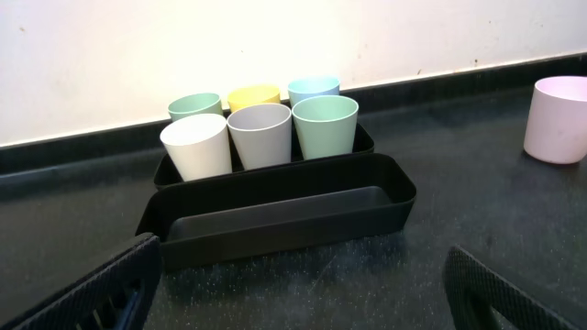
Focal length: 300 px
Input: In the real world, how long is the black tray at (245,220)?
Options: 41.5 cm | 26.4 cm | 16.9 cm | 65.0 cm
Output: 26.4 cm
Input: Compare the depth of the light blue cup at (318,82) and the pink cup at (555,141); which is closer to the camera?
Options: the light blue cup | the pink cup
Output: the pink cup
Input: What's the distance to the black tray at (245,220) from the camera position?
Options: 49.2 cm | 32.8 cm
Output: 32.8 cm
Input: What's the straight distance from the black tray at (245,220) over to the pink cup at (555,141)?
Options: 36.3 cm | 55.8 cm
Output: 36.3 cm
